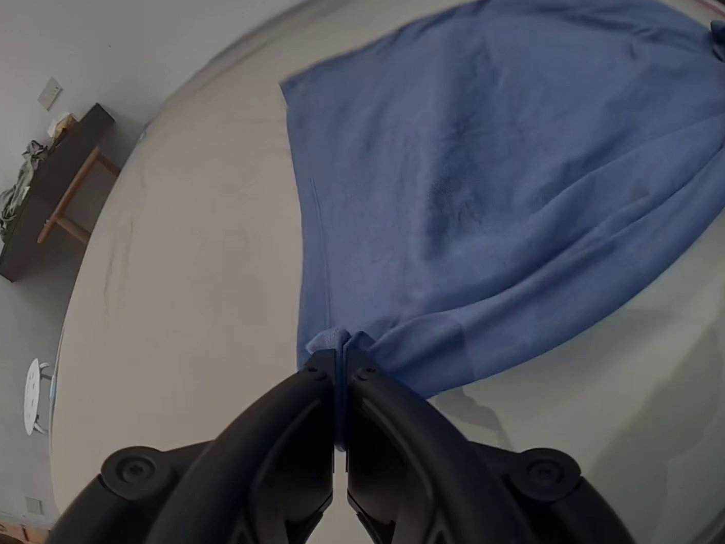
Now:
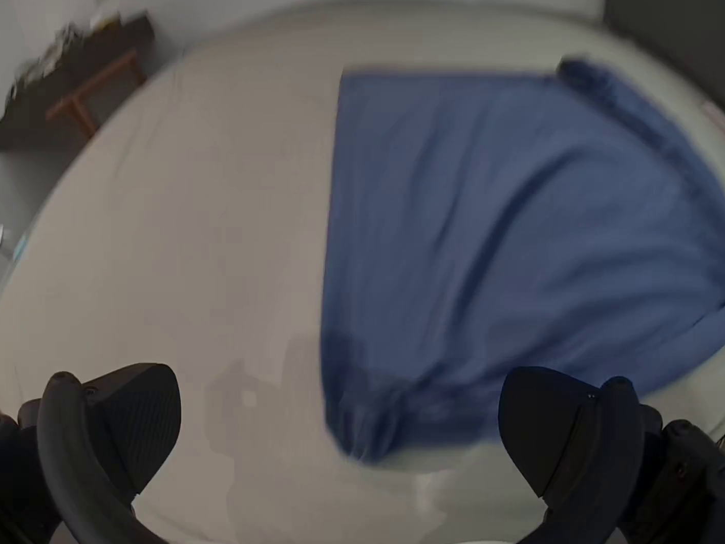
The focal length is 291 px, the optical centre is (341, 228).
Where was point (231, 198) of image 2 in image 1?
[207, 350]
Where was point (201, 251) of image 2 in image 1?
[198, 418]
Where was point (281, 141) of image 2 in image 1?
[238, 259]
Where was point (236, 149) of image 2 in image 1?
[198, 278]
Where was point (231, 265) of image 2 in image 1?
hidden
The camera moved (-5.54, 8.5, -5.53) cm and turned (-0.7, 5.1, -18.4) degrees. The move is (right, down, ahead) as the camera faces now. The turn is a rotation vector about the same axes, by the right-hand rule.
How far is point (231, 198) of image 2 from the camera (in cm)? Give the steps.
In image 1: (207, 350)
Lens distortion: too large to triangulate
Estimated depth ≈ 26.0 cm
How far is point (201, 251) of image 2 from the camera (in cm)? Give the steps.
In image 1: (198, 418)
Lens distortion: too large to triangulate
Estimated depth ≈ 22.7 cm
